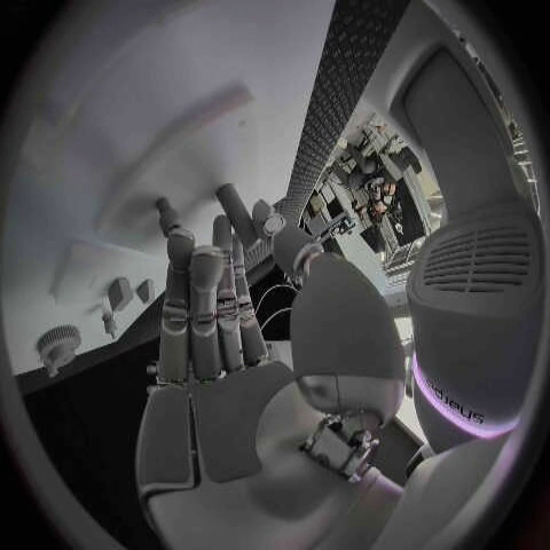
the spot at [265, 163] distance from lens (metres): 0.13
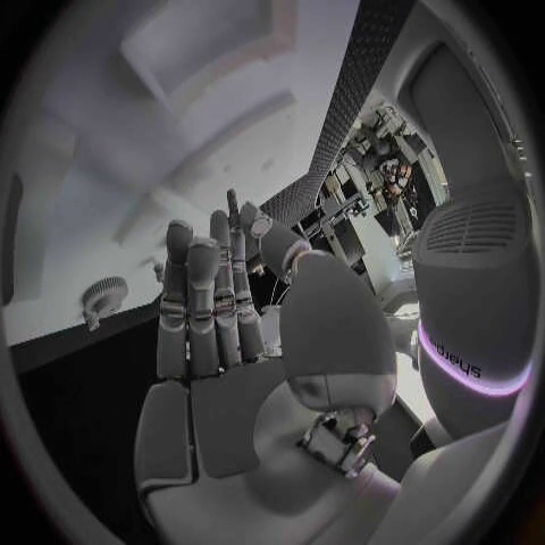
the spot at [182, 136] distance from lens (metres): 0.07
